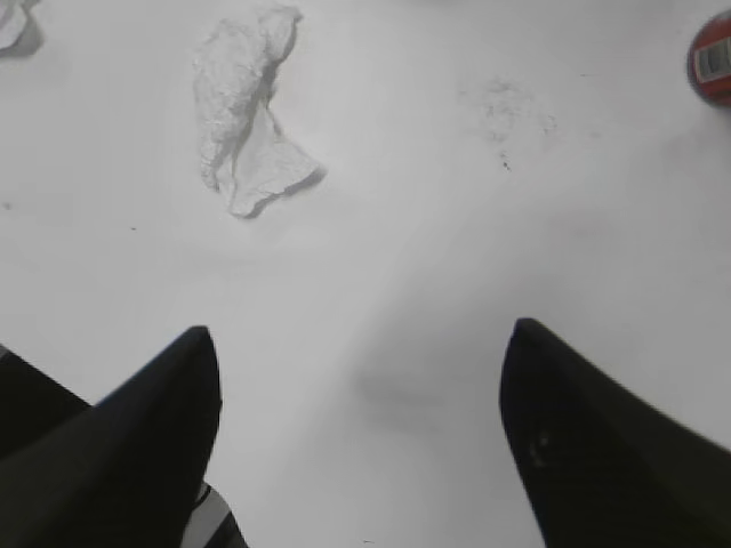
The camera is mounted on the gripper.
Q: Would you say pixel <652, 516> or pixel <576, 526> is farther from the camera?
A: Pixel <576, 526>
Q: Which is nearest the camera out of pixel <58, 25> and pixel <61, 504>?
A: Pixel <61, 504>
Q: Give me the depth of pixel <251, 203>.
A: ~31.8 centimetres
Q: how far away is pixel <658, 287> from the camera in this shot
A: ~33.0 centimetres
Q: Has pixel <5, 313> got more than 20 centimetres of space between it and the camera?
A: Yes
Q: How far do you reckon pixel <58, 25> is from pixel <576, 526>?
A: ~35.9 centimetres
